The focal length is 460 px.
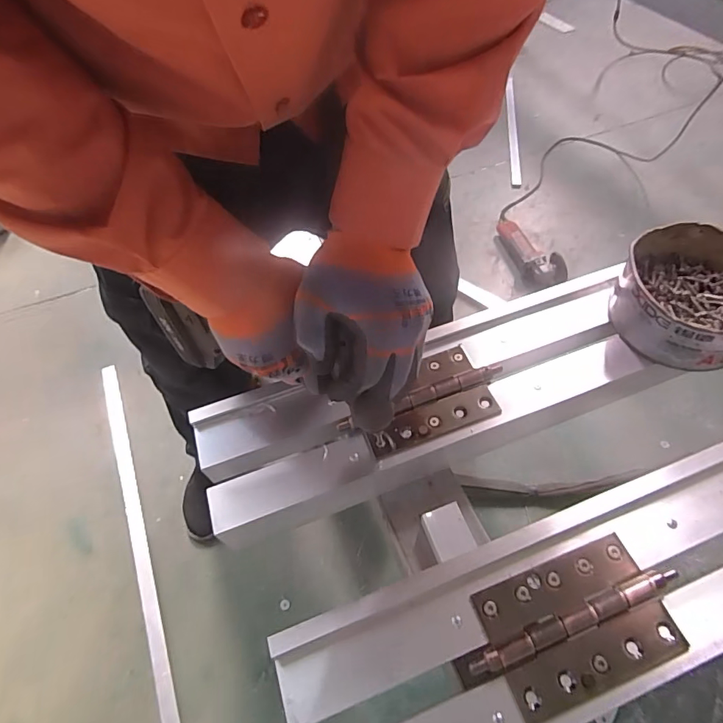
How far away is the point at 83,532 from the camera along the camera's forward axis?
1.08 meters

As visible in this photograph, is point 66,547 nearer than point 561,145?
Yes

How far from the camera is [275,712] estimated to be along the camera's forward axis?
845 millimetres

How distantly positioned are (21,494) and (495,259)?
4.788 ft

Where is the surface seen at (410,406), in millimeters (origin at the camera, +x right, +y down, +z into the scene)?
(56, 51, 511)

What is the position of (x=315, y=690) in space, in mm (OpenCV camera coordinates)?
(-36, 269, 378)

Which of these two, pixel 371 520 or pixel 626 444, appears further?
pixel 626 444

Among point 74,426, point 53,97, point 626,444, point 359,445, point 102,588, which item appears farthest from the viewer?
point 74,426

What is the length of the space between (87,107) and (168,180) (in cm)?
5.3

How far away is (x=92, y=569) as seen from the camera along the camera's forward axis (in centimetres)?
102.7

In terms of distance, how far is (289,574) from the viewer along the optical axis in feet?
3.24

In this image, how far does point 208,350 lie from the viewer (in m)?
0.46

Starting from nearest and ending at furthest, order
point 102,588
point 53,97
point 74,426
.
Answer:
point 53,97
point 102,588
point 74,426

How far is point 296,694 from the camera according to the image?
1.236ft

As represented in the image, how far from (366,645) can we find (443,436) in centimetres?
21.0

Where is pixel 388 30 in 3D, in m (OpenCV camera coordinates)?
(0.016, -0.189, 0.265)

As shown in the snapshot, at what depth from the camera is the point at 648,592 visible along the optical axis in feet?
1.30

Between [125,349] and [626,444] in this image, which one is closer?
[626,444]

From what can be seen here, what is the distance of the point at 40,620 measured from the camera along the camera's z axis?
0.98 m

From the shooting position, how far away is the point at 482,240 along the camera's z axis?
1551 millimetres

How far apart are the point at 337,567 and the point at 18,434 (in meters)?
0.94

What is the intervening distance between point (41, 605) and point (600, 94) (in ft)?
8.96

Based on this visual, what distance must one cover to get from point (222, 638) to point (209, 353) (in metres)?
0.74
